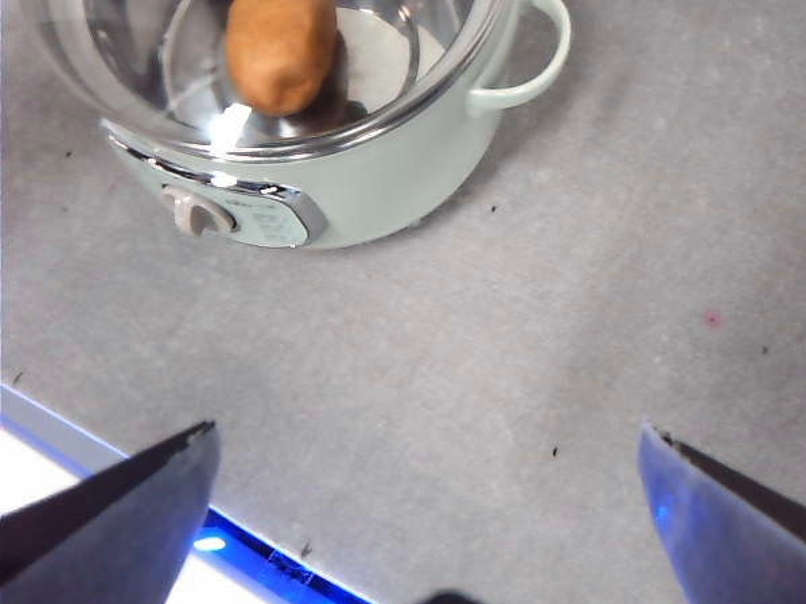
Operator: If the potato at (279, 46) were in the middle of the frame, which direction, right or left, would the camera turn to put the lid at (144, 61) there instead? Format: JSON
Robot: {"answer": "left"}
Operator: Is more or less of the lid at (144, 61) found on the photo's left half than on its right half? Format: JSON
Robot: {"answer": "more"}
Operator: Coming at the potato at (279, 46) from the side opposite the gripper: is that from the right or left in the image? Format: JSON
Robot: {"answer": "left"}
